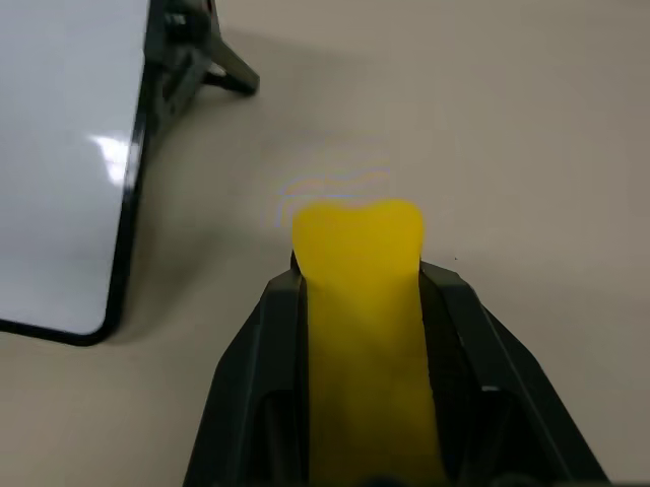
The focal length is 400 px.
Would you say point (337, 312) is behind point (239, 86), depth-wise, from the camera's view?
No.

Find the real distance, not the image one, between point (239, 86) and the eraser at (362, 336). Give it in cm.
11.9 centimeters.

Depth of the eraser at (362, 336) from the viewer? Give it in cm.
8.4 centimeters.

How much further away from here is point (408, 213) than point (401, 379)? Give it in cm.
2.1 centimeters.

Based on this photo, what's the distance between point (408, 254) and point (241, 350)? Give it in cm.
4.8 centimeters.

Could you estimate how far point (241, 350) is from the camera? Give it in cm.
6.7 centimeters.

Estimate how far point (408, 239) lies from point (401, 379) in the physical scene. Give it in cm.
3.4 centimeters.

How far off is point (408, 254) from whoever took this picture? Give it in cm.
9.6 centimeters.

